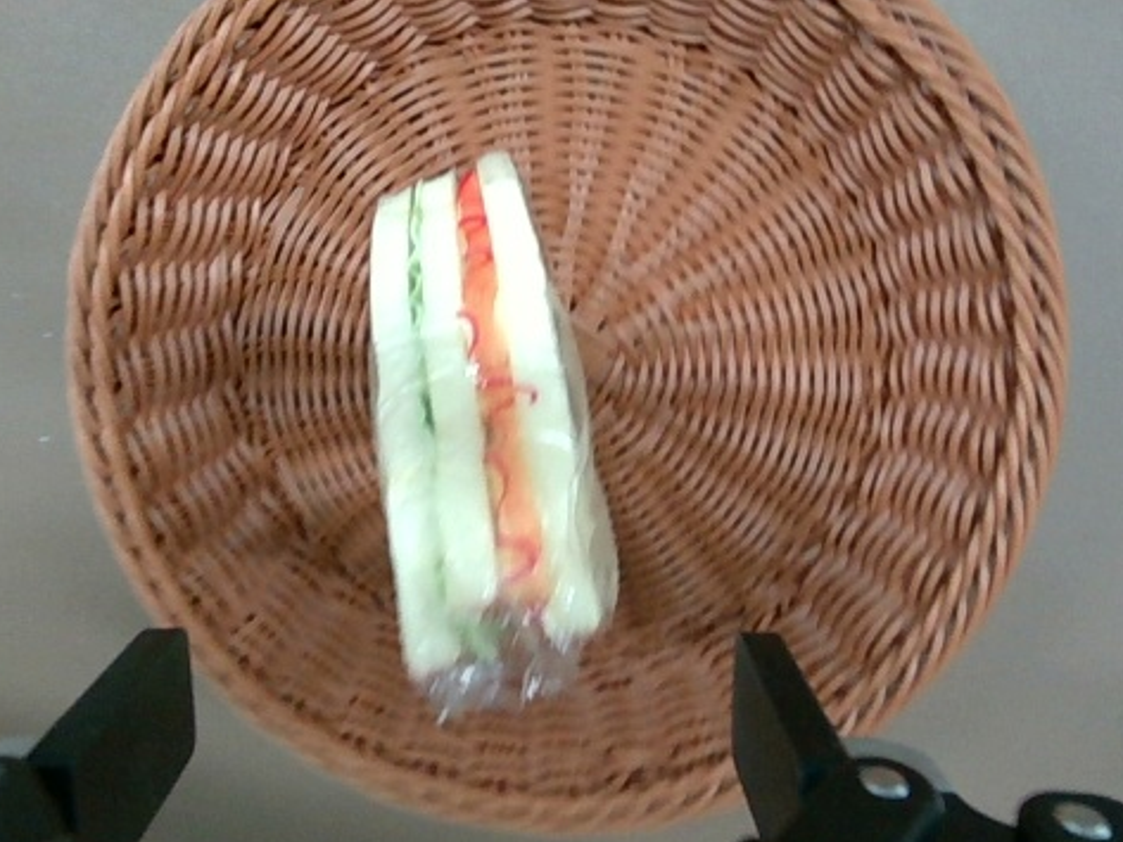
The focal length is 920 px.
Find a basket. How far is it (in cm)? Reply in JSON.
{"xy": [841, 366], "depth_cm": 30.4}
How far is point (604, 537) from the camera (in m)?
0.235
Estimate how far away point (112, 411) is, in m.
0.276
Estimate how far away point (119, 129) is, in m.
0.261
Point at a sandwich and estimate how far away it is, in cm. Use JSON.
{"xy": [487, 447], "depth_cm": 22.4}
